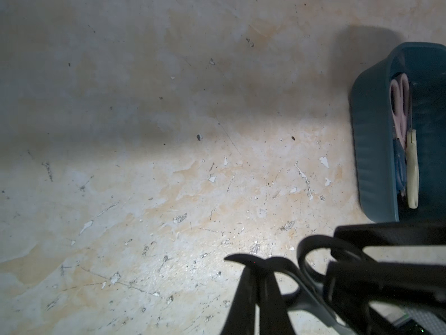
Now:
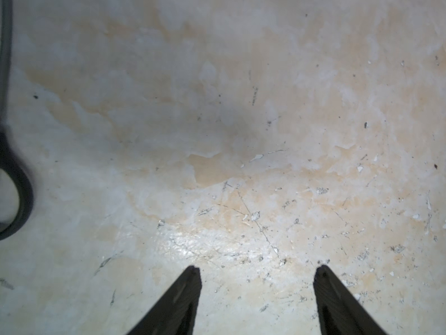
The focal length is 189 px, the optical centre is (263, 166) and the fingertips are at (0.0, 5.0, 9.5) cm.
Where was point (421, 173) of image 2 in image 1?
[281, 150]
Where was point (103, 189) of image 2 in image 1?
out of view
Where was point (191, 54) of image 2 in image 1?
out of view
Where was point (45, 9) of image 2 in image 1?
out of view
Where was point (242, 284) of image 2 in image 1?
out of view
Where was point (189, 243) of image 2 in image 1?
out of view
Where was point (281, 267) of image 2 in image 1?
[170, 305]
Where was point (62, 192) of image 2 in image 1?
out of view
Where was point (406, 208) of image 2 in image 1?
[280, 188]
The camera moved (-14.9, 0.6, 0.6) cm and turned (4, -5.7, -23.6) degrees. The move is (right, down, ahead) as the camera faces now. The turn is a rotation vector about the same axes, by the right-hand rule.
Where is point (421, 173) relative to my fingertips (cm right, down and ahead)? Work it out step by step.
Same point in image 1: (281, 150)
Lens distortion: small
With the camera's turn undone = (281, 150) rotated by (-4, 5.7, 23.6) degrees = (302, 175)
Shift in x = 302 - 421 = -119 px
Pixels from centre = 302 - 263 = 39 px
Depth = (focal length * move right - pixels from centre * move ahead) / shift = (189 * (-14.9) - 39 * 0.6) / (-119) = (-2816.1 - 23.4) / (-119) = -2839.5 / (-119) = 23.9 cm
Right of the camera ≈ 20.2 cm
Down from the camera ≈ 0.8 cm
From the fingertips = (right, down, depth) - fingertips = (20.2, 0.8, 23.9) - (0.0, 5.0, 9.5) = (20.2, -4.2, 14.4) cm
Would the fingertips close on that exact spot? no
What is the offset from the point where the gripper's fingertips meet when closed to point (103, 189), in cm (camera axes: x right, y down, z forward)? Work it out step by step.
Same point in image 1: out of view, so can't triangulate
Depth ≈ 15.2 cm
Right of the camera ≈ -12.9 cm
Down from the camera ≈ 1.7 cm
From the fingertips = (right, down, depth) - fingertips = (-12.9, 1.7, 15.2) - (0.0, 5.0, 9.5) = (-12.9, -3.3, 5.7) cm
Would the fingertips close on that exact spot? no
